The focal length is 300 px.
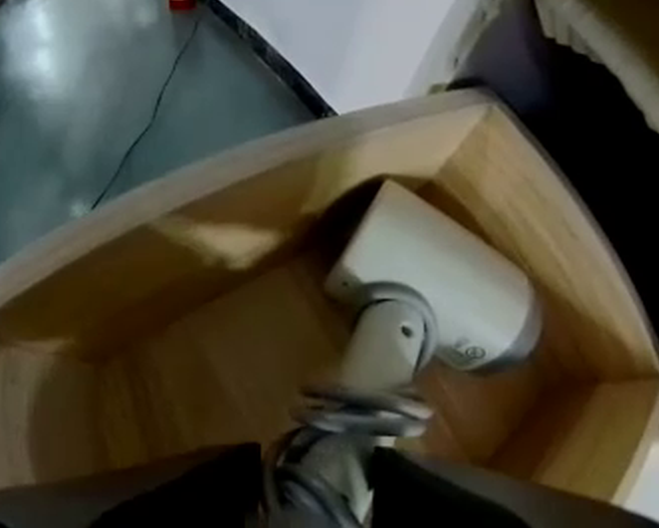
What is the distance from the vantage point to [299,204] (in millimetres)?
142

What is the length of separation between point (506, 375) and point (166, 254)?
0.779 ft

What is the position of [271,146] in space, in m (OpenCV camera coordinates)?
(-0.021, -0.044, 0.109)

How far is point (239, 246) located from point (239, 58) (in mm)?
1429

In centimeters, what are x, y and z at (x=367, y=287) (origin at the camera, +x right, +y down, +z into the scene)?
(1.9, 1.2, 14.8)

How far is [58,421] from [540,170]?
0.941 ft

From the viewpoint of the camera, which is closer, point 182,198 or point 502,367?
point 182,198

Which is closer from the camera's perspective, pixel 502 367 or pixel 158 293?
pixel 158 293

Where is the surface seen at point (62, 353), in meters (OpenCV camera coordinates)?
(-0.128, 0.039, 0.110)

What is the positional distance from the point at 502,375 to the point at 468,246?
121mm

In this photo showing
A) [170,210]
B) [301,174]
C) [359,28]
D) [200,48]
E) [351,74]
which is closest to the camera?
[170,210]

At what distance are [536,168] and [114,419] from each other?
0.293m

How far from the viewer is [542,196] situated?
0.536 feet

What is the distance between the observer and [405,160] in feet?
0.560

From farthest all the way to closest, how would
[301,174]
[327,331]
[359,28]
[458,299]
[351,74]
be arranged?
[351,74] > [359,28] > [327,331] > [458,299] > [301,174]

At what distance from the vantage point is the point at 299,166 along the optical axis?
116mm

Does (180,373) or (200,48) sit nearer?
(180,373)

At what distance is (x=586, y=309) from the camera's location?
0.162 metres

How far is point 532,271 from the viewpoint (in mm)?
190

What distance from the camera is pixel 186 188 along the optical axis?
0.094 meters

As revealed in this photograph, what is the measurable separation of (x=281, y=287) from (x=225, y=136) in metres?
1.024

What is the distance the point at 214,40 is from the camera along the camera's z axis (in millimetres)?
1213

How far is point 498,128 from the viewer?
168 millimetres
